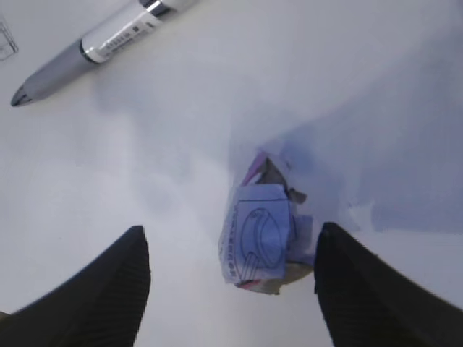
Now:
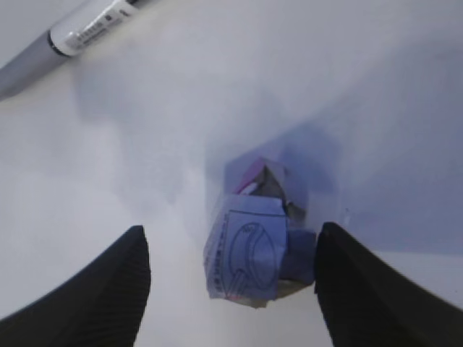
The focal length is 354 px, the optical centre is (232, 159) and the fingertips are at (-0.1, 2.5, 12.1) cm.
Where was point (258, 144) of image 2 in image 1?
[266, 140]
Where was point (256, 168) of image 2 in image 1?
[259, 159]
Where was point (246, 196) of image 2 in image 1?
[252, 185]
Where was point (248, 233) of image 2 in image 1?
[255, 219]
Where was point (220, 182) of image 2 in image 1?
[232, 173]
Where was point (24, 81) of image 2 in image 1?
[54, 85]
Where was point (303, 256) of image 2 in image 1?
[308, 241]
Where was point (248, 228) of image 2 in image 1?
[255, 214]
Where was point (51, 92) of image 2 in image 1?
[78, 96]
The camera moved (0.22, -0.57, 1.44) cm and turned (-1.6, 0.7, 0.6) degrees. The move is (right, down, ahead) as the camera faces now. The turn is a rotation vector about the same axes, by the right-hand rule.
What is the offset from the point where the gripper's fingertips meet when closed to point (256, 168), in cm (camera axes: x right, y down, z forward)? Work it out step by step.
In image 1: (259, 159)
Lens distortion: small
Without the rotation = (259, 159) rotated by (1.6, -0.7, -0.6) degrees = (255, 149)
Shift in y = 149 − 168 = -19 px
Pixels from centre = 149 − 159 = -10 px
Depth = (focal length × move down − pixels from centre × move ahead) ÷ shift = (354 × (-0.57) − (-10) × 1.44) ÷ (-19) = (-201.78 − (-14.4)) ÷ (-19) = -187.38 ÷ (-19) = 9.9 cm
Right of the camera = (x − centre x) × depth ÷ focal length = (256 − 232) × 9.9 ÷ 354 = 0.7 cm
Down from the camera = (y − centre y) × depth ÷ focal length = (168 − 159) × 9.9 ÷ 354 = 0.3 cm
Offset = (right, down, depth) − fingertips = (0.7, 0.3, 9.9) − (-0.1, 2.5, 12.1) = (0.8, -2.2, -2.2) cm
If I closed now, would that point be between the fingertips? no
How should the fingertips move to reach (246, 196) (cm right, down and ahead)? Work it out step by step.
In image 1: (252, 185)
Lens distortion: small
Without the rotation = (252, 185) rotated by (1.6, -0.7, -0.6) degrees = (248, 175)
Shift in y = 175 − 196 = -21 px
Pixels from centre = 175 − 159 = 16 px
Depth = (focal length × move down − pixels from centre × move ahead) ÷ shift = (354 × (-0.57) − 16 × 1.44) ÷ (-21) = (-201.78 − 23.04) ÷ (-21) = -224.82 ÷ (-21) = 10.7 cm
Right of the camera = (x − centre x) × depth ÷ focal length = (246 − 232) × 10.7 ÷ 354 = 0.4 cm
Down from the camera = (y − centre y) × depth ÷ focal length = (196 − 159) × 10.7 ÷ 354 = 1.1 cm
Offset = (right, down, depth) − fingertips = (0.4, 1.1, 10.7) − (-0.1, 2.5, 12.1) = (0.5, -1.4, -1.4) cm
If I closed now, would that point be between the fingertips? no
